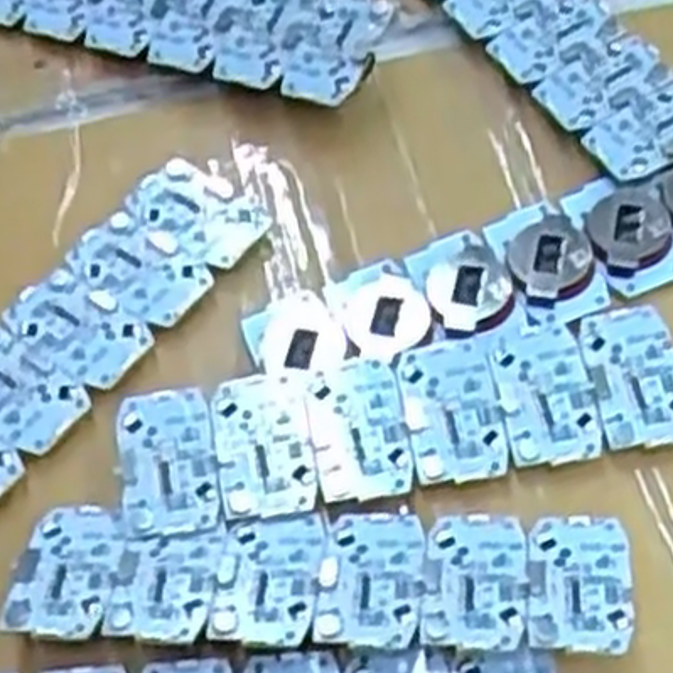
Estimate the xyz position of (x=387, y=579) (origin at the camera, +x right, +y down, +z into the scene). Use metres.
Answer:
(0.009, 0.043, 0.224)

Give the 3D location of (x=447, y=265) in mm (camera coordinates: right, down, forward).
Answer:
(23, -14, 261)

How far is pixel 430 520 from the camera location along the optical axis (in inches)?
9.19

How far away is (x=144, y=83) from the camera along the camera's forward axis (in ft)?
1.008

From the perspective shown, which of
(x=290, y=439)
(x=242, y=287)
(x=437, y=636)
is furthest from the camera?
(x=242, y=287)

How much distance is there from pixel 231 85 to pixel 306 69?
0.017 meters

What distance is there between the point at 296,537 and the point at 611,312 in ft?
0.253

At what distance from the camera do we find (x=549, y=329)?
0.251 m

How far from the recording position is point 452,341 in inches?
9.89

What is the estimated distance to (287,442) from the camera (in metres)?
0.242

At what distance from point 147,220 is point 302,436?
65mm

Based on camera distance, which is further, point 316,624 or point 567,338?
point 567,338

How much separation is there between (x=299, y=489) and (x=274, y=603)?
0.96 inches

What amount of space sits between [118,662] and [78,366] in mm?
64

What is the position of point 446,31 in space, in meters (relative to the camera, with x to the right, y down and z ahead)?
(0.027, -0.074, 0.312)

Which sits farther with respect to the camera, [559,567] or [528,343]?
[528,343]

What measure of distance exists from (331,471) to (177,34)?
0.122 m

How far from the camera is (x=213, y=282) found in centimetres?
27.0

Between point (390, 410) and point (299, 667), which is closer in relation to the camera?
point (299, 667)

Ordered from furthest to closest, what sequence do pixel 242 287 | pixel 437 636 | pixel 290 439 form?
pixel 242 287, pixel 290 439, pixel 437 636

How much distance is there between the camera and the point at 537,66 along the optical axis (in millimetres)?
289

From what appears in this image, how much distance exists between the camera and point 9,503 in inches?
9.75

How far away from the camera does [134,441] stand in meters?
0.245
